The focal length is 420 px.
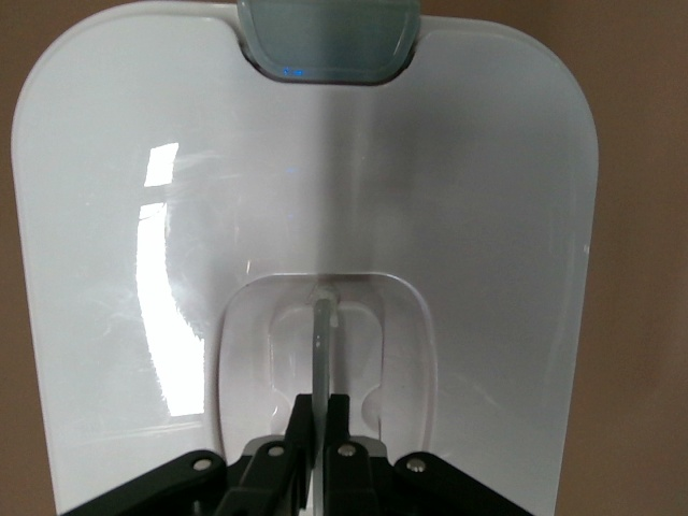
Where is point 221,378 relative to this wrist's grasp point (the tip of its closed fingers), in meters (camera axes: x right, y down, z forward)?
(-0.046, -0.010, 0.022)

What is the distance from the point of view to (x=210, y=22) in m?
0.152

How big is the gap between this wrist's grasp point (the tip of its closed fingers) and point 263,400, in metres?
0.035

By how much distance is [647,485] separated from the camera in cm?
39.4

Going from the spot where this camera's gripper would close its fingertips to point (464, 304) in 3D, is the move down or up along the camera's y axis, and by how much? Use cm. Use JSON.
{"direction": "up", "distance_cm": 4.3}

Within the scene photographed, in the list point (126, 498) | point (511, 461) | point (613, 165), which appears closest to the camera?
point (126, 498)

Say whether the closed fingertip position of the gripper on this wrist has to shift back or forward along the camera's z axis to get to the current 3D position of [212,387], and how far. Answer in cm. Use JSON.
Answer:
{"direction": "forward", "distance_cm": 2.2}

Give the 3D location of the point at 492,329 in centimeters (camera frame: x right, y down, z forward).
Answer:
(6.8, 3.1, 19.3)

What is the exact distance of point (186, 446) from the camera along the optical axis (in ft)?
0.618

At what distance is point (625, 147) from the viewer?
1.060 feet

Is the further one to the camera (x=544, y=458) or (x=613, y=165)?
(x=613, y=165)

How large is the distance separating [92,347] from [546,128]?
21.4 cm

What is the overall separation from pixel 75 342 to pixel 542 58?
8.87 inches

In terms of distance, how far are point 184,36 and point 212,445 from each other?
0.172 metres

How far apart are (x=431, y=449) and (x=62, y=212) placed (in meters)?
0.192

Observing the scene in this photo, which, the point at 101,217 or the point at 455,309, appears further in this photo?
the point at 455,309

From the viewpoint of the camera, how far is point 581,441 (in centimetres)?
37.6

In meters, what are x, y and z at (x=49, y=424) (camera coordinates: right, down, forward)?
(-0.127, 0.069, 0.176)

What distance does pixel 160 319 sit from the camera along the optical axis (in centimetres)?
17.8

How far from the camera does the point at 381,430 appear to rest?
195mm

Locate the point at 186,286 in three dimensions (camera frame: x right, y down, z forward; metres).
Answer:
(-0.068, 0.010, 0.177)

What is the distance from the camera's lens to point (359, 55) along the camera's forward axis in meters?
0.154

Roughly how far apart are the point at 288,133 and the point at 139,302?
9.5 cm

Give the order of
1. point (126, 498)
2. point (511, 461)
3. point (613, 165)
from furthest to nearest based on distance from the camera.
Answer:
point (613, 165) > point (511, 461) > point (126, 498)

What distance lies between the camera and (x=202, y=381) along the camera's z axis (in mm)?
185

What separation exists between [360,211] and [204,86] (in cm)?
7.8

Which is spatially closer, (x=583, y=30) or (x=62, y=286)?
(x=62, y=286)
